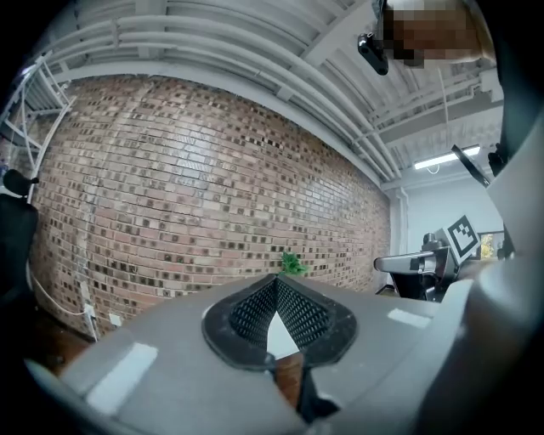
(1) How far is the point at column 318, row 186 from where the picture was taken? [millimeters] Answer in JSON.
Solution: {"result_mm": 1299}
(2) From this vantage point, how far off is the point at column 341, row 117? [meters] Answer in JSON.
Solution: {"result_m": 1.161}
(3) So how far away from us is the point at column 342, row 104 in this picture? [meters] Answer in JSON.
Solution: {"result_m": 1.058}
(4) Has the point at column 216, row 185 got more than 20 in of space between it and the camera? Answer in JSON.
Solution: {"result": true}
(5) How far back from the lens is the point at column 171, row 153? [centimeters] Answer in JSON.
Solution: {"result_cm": 67.1}
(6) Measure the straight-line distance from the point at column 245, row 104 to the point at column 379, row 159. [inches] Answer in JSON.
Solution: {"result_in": 84.3}
